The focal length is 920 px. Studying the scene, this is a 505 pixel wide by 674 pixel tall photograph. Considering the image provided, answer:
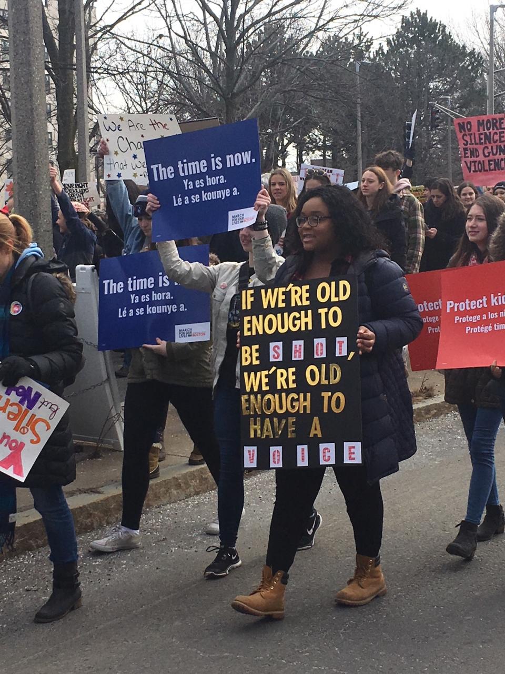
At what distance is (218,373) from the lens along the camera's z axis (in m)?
4.35

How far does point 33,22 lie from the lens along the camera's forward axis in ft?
21.2

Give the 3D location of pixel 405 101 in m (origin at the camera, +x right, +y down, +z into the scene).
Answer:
(7.74, -11.88, 46.28)

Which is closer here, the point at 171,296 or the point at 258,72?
the point at 171,296

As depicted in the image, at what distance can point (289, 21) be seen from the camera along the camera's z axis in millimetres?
20391

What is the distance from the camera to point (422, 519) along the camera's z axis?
5.19 m

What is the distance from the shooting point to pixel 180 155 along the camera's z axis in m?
4.51

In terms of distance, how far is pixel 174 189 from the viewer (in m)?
4.50

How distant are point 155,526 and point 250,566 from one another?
92 centimetres

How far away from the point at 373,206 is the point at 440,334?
7.83 feet

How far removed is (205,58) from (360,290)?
18451 mm

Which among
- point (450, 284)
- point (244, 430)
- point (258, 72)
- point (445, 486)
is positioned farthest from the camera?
point (258, 72)

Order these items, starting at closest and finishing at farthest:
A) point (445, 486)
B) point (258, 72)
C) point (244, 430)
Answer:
point (244, 430) < point (445, 486) < point (258, 72)

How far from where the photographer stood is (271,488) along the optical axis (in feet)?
19.6

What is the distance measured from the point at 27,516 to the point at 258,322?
2105 mm

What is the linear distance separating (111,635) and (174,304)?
6.06 feet

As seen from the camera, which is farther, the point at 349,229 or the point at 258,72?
the point at 258,72

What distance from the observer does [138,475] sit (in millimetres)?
4801

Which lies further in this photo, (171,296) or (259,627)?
(171,296)

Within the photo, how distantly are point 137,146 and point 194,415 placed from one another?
186cm

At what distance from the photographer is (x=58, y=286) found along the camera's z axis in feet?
13.1

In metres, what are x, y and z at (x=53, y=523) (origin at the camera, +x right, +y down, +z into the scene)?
(-0.86, 0.81, 3.99)

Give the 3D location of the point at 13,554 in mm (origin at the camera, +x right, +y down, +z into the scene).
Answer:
(-1264, 1152, 4859)
